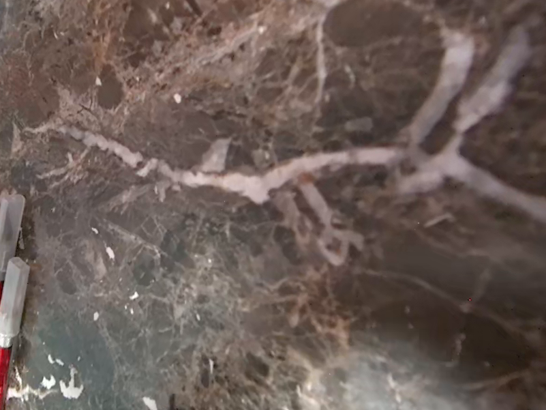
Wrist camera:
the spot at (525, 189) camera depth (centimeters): 10
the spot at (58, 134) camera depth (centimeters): 19
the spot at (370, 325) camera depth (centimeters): 12
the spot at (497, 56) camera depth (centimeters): 10
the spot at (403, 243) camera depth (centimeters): 12
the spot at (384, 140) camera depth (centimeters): 12
